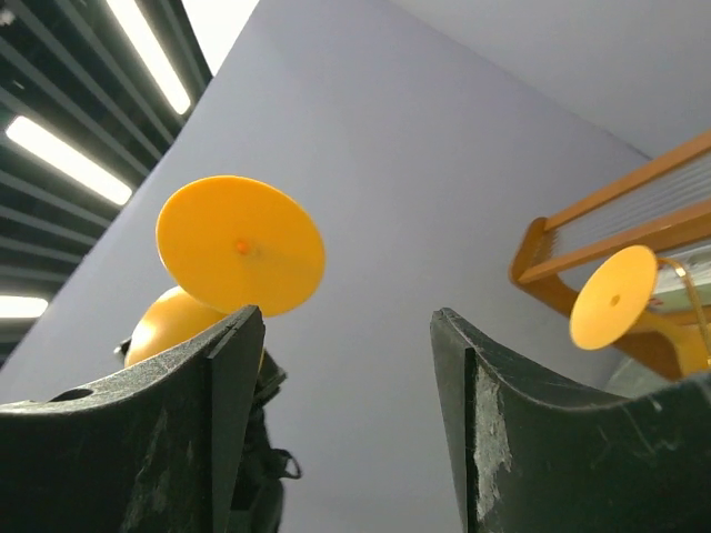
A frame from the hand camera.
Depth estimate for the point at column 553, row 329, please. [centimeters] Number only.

77.7

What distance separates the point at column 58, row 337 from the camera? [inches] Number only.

29.5

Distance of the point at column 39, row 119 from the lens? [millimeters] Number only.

1954

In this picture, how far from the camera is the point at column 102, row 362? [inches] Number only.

29.3

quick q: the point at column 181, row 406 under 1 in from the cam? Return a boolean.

False

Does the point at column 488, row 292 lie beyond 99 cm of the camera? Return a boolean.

False

